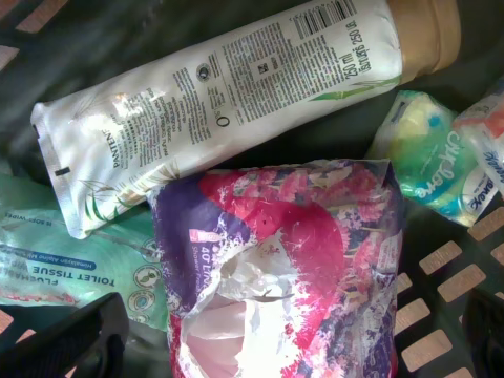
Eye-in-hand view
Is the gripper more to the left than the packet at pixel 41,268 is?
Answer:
No
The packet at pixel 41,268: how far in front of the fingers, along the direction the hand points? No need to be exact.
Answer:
7 centimeters
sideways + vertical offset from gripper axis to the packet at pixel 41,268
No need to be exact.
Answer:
13 centimeters to the left, 4 centimeters down
